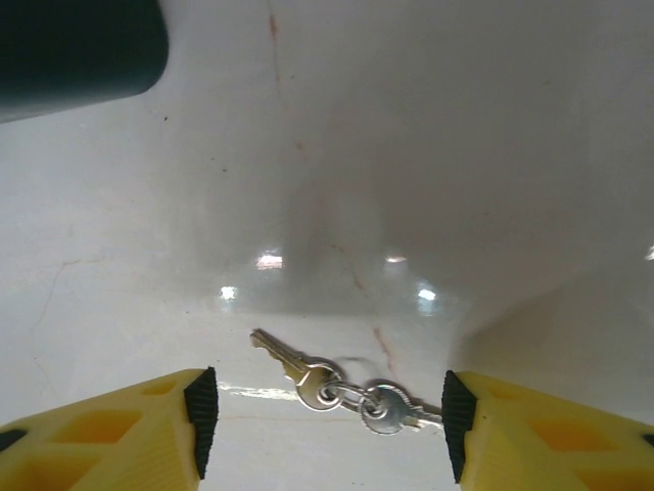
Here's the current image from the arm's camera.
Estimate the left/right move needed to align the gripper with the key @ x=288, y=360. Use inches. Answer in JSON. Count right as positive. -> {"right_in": -0.5}
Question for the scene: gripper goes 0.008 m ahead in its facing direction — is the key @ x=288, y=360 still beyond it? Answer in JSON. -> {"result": true}
